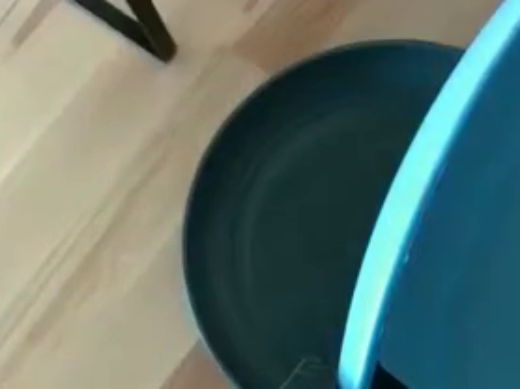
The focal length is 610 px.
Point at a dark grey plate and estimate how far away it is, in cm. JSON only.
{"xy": [309, 146], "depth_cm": 30.5}
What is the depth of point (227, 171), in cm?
29.3
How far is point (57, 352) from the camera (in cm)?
30.1
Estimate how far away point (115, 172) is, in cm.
31.7
